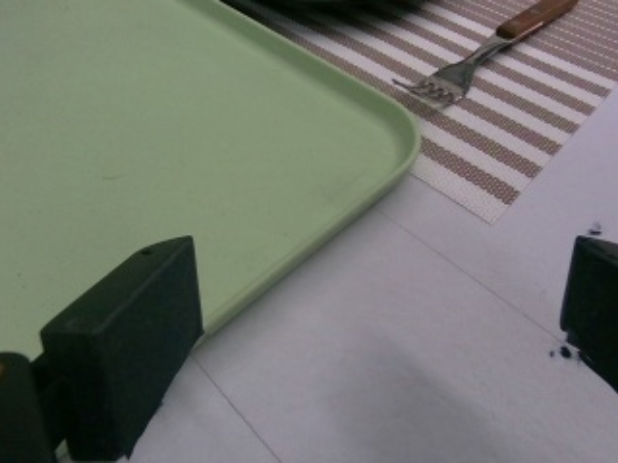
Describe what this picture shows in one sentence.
A robot gripper's dark fingers are over a white surface with a pale green tray and a striped placemat that has a fork on it.
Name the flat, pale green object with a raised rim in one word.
Tray
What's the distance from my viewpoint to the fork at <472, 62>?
Around 24.4 cm
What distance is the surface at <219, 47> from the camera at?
Around 25.1 cm
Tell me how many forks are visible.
Just one
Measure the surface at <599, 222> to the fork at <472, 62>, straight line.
Around 12.4 cm
